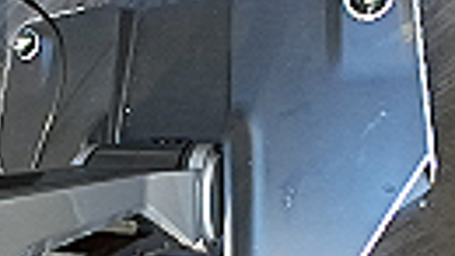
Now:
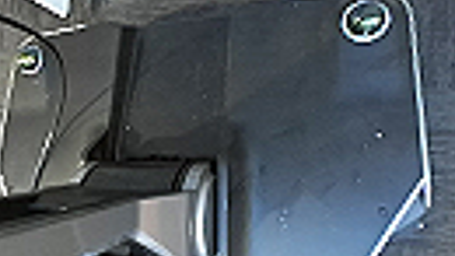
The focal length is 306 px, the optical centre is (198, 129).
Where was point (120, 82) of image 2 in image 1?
[120, 65]
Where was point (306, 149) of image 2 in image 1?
[310, 128]
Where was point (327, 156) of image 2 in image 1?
[331, 134]
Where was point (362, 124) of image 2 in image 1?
[366, 103]
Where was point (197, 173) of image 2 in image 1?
[201, 154]
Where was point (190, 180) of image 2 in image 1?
[194, 161]
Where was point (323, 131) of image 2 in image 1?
[327, 110]
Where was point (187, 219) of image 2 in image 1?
[194, 195]
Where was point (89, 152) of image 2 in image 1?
[89, 135]
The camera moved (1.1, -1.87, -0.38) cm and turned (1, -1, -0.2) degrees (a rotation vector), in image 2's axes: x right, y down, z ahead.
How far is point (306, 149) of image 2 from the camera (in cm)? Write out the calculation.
Match in image 1: (310, 128)
Lens distortion: small
Without the rotation = (310, 128) rotated by (-1, 1, 0.2) degrees = (316, 134)
Disparity in y = 134 - 149 = -15 px
Pixels from centre = 134 - 129 = 5 px
Depth = (focal length * move down - pixels from centre * move ahead) / disparity = (306 * (-1.87) - 5 * (-0.38)) / (-15) = (-572.22 - (-1.9)) / (-15) = -570.32 / (-15) = 38.0 cm
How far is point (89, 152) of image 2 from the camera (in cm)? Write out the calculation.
Match in image 1: (89, 135)
Lens distortion: small
Without the rotation = (89, 135) rotated by (-1, 1, 0.2) degrees = (95, 140)
Disparity in y = 140 - 152 = -12 px
Pixels from centre = 140 - 129 = 11 px
Depth = (focal length * move down - pixels from centre * move ahead) / disparity = (306 * (-1.87) - 11 * (-0.38)) / (-12) = (-572.22 - (-4.18)) / (-12) = -568.04 / (-12) = 47.3 cm
